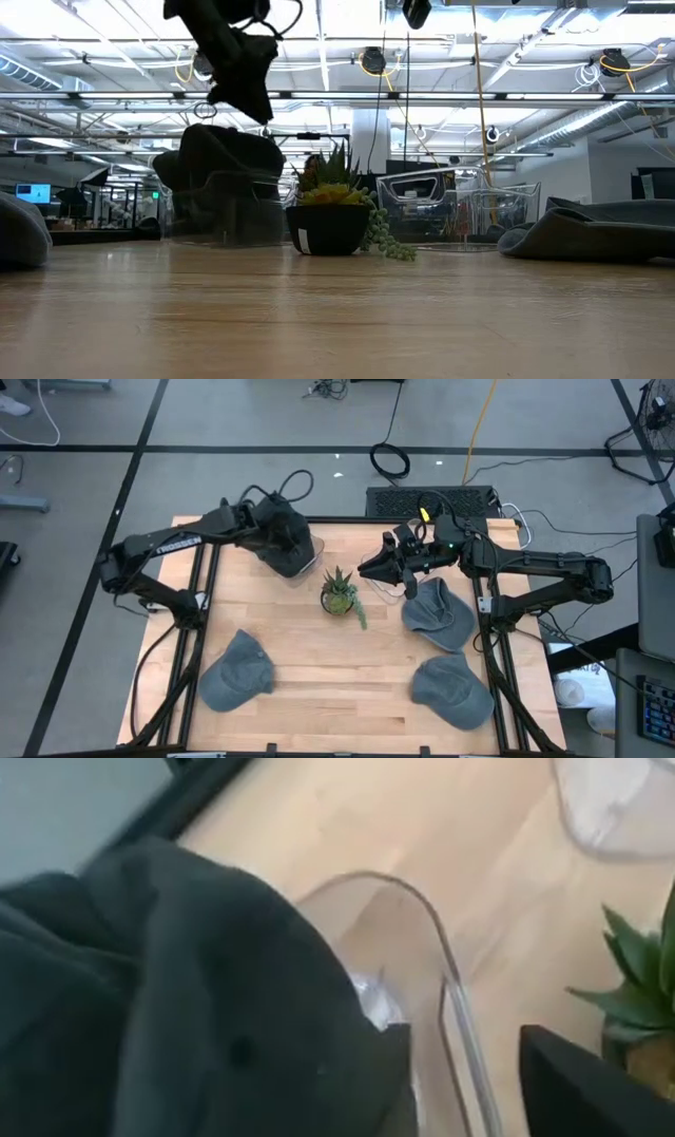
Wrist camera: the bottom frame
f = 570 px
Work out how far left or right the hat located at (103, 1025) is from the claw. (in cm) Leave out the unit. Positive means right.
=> -9.0
